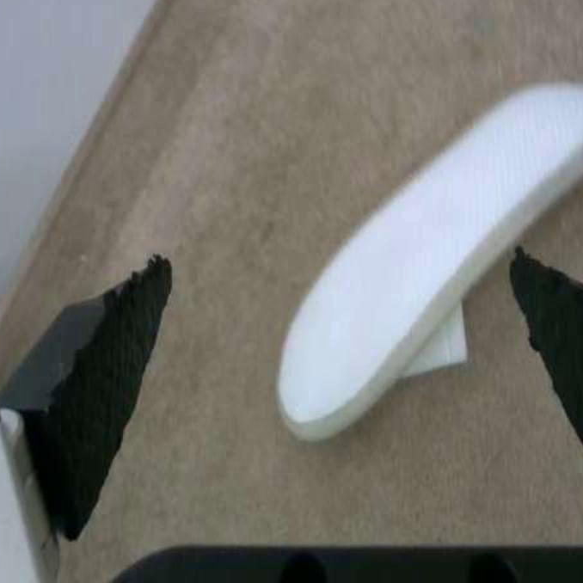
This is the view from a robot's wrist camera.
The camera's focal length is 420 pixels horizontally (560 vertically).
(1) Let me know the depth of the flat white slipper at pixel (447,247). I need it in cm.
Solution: approximately 25.2 centimetres
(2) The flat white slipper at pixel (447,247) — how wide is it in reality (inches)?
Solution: approximately 3.2 inches
